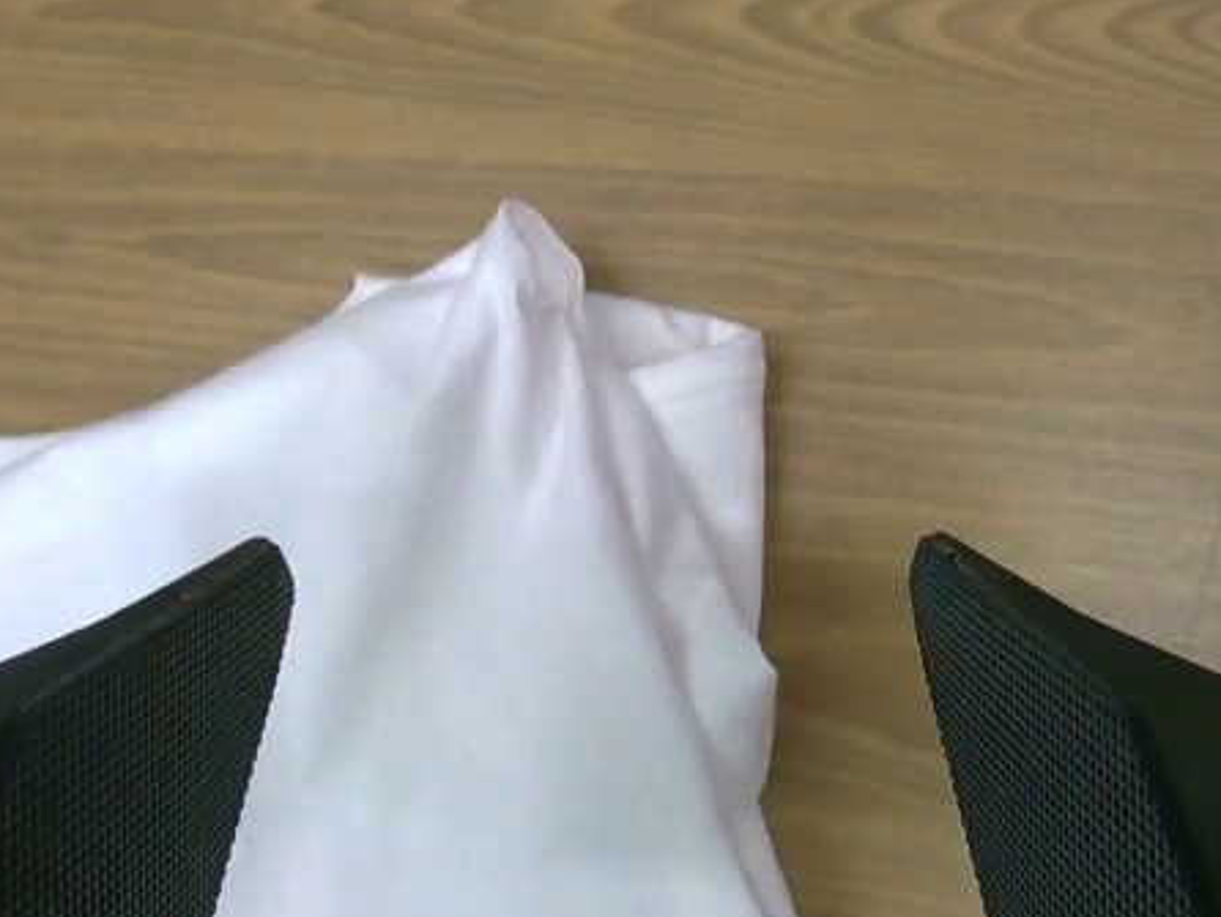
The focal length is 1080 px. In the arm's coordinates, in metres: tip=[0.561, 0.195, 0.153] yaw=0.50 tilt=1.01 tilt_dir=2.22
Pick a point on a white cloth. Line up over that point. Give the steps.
White cloth: pixel (505, 863)
Going straight down, the gripper lands at: (716, 553)
Error right in the picture ≈ -0.048 m
Error up in the picture ≈ -0.069 m
Picture right, in the arm's axes = (cos(yaw), sin(yaw)) = (cos(0.50), sin(0.50)) = (0.878, 0.479)
Picture up, in the arm's axes = (-sin(yaw), cos(yaw)) = (-0.479, 0.878)
Move = error right × picture right + error up × picture up = -0.048 × (0.878, 0.479) + (-0.069) × (-0.479, 0.878) = (-0.009, -0.084) m
New position = tip + move = (0.561, 0.195) + (-0.009, -0.084) = (0.552, 0.111) m
Distance to move = √((-0.009)² + (-0.084)²) = 0.084 m
Lined up before moving (within 0.02 m)? 0.084 ≥ 0.02, so no
